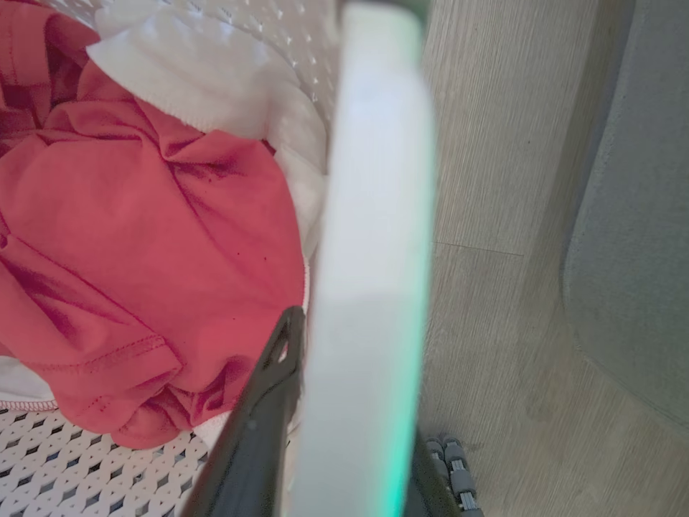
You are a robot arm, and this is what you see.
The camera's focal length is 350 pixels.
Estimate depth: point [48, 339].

15.8 centimeters

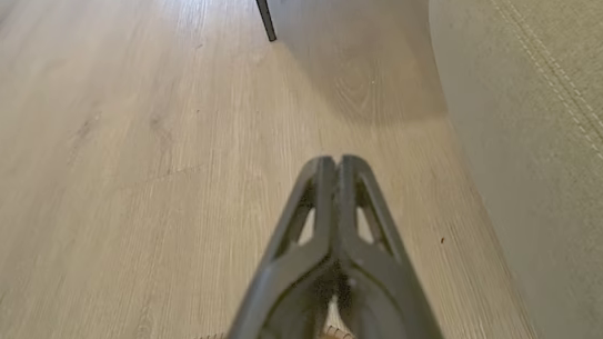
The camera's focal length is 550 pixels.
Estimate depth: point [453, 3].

41.0 centimeters

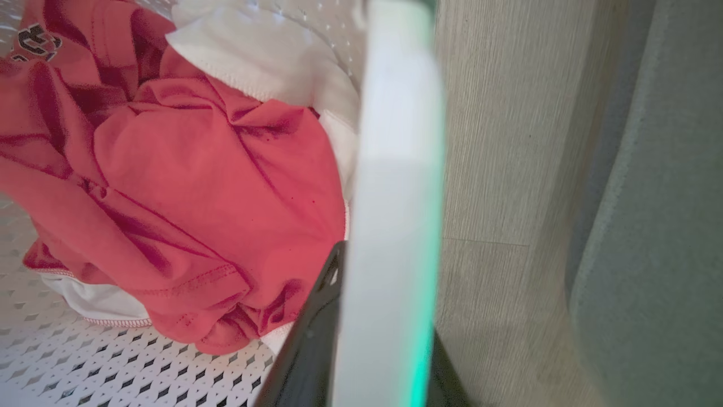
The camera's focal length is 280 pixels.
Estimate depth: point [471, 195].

31.6 centimeters

